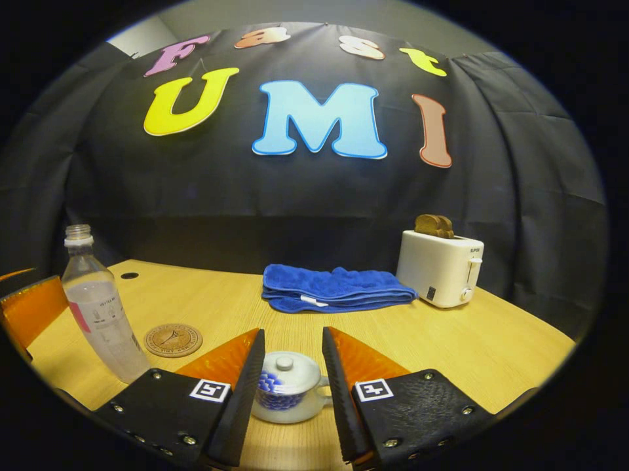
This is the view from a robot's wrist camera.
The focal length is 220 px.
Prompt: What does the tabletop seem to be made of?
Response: The tabletop seems to be made of light wood.

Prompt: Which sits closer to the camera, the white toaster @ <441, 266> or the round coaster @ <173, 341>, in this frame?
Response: The round coaster.

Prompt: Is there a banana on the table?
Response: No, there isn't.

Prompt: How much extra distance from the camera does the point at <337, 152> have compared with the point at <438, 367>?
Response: 0.375 metres.

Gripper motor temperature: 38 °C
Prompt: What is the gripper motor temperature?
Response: The gripper motor temperature is 38 °C.

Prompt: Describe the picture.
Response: A gripper reaches toward a small lidded cup on a table with a bottle, a round coaster, a folded blue towel and a toaster, in front of a black curtain with colourful letters.

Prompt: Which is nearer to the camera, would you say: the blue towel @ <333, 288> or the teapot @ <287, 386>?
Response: The teapot.

